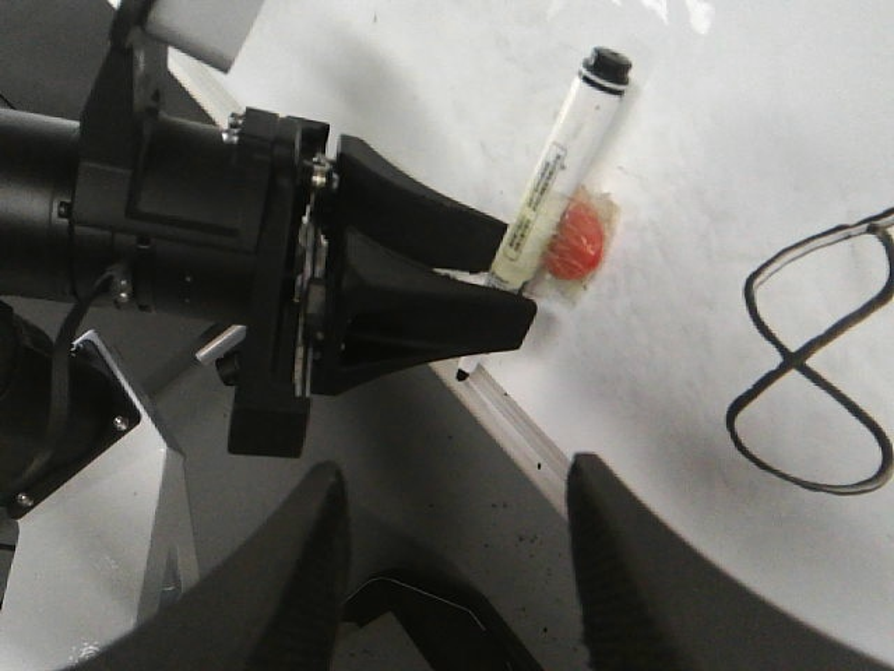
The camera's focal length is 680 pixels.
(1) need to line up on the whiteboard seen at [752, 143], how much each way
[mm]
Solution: right by 89; up by 49
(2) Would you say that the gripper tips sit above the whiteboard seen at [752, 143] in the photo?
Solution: no
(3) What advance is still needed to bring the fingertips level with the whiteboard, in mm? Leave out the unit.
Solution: 109
